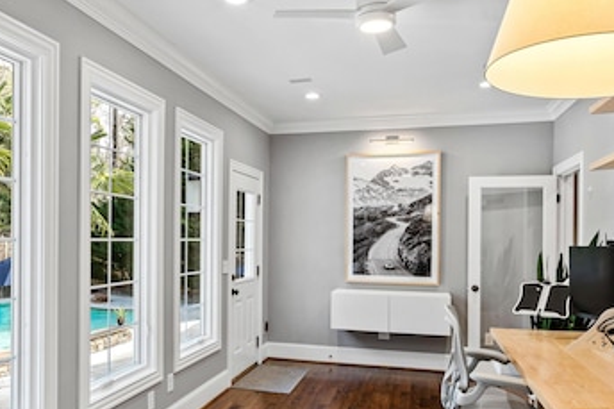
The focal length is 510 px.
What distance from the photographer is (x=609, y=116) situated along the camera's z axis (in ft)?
11.8

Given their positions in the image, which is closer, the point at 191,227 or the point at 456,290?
the point at 191,227

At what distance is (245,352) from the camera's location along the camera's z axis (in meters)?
4.96

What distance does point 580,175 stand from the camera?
13.5 feet

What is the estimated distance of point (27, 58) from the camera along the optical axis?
2.33 metres

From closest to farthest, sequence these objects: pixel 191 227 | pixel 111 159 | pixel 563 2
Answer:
pixel 563 2, pixel 111 159, pixel 191 227

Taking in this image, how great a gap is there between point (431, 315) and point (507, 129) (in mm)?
1996

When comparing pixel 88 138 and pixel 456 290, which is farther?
pixel 456 290

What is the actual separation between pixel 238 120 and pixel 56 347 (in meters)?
2.93

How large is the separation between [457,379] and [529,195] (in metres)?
3.13

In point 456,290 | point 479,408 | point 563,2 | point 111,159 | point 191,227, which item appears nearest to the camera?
point 563,2

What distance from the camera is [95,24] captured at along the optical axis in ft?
8.97

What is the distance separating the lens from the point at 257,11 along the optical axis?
292 cm

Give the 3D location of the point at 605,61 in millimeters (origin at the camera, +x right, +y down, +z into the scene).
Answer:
(760, -359, 1352)

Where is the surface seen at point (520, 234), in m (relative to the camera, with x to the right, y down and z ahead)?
(2.07, 0.31, 5.02)

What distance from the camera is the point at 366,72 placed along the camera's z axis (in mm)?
3960

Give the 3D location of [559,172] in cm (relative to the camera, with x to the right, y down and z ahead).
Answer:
(230, -28, 476)

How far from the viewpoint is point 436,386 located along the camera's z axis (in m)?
4.66

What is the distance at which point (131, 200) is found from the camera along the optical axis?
10.6 ft

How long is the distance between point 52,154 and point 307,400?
288cm

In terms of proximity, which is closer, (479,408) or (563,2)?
(563,2)

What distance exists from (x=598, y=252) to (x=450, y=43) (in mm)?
1618

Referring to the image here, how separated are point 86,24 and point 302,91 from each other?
2137 millimetres
